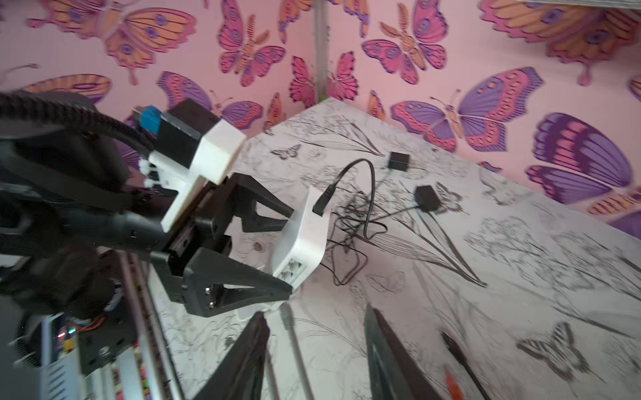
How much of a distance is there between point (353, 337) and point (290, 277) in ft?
0.722

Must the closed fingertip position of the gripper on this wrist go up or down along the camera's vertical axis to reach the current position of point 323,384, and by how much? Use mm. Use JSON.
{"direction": "down", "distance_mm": 186}

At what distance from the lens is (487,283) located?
1.219 feet

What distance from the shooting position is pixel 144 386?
1.018 ft

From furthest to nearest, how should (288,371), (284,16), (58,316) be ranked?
(284,16) → (58,316) → (288,371)

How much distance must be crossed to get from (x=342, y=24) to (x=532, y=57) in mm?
484

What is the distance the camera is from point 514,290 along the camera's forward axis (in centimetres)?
36.2

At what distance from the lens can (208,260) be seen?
0.164 m

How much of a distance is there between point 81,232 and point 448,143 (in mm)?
710

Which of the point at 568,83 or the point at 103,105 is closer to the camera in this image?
the point at 568,83

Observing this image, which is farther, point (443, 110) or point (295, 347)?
point (443, 110)

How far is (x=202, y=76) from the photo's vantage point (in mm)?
592

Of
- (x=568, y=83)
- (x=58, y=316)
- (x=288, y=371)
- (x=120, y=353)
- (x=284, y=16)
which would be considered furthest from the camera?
(x=284, y=16)

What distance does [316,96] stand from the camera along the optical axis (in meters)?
0.885

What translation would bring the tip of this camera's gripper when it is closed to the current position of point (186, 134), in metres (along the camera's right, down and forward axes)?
(-0.076, -0.085, 0.042)

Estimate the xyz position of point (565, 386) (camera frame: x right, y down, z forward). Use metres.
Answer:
(0.316, 0.227, 0.285)

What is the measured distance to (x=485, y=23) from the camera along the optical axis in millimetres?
442

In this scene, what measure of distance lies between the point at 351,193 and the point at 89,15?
60.3cm

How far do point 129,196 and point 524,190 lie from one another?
2.260 feet

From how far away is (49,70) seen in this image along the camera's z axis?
0.424 metres

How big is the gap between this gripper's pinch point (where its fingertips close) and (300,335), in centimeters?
28.6

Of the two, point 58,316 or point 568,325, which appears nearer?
point 568,325

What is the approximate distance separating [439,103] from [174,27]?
652 millimetres

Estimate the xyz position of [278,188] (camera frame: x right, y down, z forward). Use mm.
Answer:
(-86, -15, 545)

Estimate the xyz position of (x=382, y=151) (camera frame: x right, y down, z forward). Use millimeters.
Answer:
(183, -109, 610)

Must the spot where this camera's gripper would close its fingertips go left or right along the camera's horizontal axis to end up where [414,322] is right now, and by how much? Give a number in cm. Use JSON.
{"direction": "right", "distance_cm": 15.2}

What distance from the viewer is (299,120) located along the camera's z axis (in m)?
0.742
